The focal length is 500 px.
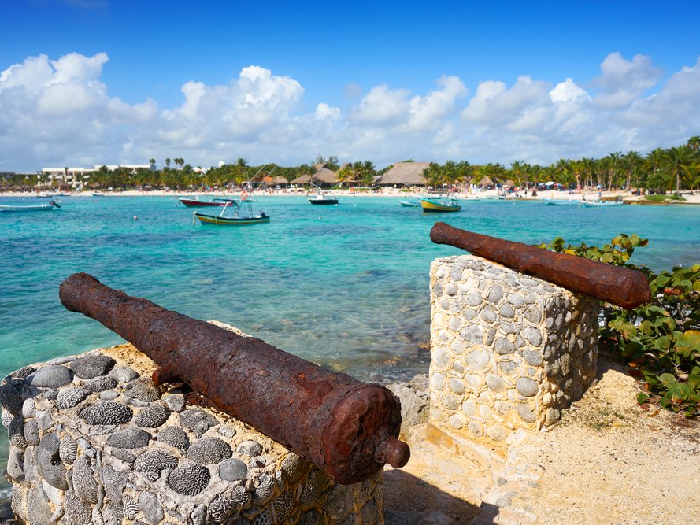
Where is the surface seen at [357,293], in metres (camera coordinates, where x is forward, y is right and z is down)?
(17.60, 0.25, 1.09)

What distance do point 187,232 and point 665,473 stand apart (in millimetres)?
42293

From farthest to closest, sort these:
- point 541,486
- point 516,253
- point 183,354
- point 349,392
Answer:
point 516,253 > point 541,486 > point 183,354 > point 349,392

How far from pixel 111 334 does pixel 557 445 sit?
11213 millimetres

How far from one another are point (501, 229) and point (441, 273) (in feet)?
144

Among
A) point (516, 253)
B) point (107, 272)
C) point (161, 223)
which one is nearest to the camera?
point (516, 253)

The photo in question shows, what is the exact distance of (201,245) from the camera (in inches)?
1320

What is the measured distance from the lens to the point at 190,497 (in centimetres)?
243

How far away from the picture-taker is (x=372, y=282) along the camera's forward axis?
64.8ft

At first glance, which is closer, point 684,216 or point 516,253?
point 516,253

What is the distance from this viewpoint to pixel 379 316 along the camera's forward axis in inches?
556

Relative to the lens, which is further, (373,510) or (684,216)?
(684,216)

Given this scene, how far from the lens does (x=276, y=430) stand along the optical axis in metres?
2.51

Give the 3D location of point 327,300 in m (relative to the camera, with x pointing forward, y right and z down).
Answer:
(16.56, -0.73, 1.26)

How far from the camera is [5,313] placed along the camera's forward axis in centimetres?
1503

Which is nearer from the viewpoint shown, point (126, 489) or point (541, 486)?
point (126, 489)

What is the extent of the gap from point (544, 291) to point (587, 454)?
1692 millimetres

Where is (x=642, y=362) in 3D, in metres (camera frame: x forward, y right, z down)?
(6.69, 3.92, 1.34)

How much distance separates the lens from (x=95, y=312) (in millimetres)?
3940

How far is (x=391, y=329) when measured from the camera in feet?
41.8

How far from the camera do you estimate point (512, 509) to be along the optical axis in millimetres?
4433

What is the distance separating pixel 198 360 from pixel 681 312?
22.2 feet

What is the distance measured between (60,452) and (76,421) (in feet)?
0.81
